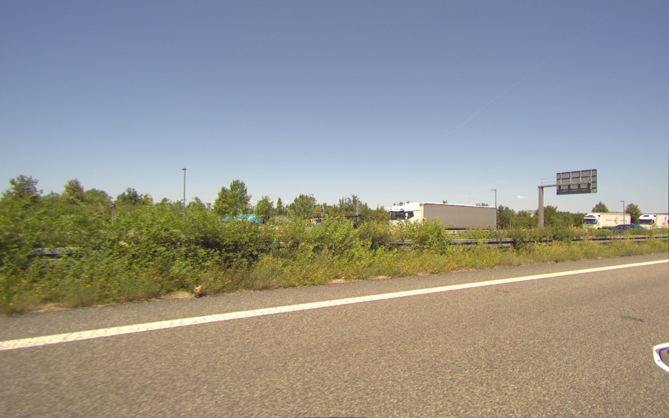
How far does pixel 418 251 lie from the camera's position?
10.1m

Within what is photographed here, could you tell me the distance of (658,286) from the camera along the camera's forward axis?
24.3ft

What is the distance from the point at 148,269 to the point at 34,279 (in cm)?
161

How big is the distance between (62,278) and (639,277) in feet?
41.2

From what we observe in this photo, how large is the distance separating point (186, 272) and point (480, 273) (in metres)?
6.80

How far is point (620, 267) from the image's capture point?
10181mm

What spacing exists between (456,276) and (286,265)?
13.3 feet

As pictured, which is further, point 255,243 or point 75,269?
point 255,243

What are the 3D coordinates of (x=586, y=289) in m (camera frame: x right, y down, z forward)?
(5.07, 1.52, 6.97)

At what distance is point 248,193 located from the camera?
241ft

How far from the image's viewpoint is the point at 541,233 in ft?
45.7

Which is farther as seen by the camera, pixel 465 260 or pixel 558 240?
pixel 558 240

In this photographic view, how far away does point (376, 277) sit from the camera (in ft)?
25.5

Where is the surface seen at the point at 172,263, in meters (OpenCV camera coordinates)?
(-3.18, 0.97, 6.65)

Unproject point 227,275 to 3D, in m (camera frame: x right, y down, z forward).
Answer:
(-2.09, 1.17, 6.54)

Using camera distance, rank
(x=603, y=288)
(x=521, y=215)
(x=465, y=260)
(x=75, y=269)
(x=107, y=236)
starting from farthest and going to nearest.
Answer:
(x=521, y=215) > (x=465, y=260) > (x=603, y=288) > (x=107, y=236) > (x=75, y=269)

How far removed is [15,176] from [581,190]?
6694 cm

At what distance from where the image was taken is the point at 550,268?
9.81 meters

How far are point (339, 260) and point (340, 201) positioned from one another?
5451cm

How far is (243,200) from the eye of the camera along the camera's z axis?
7242 cm

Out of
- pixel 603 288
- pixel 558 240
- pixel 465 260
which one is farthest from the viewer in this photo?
pixel 558 240

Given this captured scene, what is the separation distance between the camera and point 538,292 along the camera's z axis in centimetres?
676

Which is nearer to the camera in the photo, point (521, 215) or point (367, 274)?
point (367, 274)
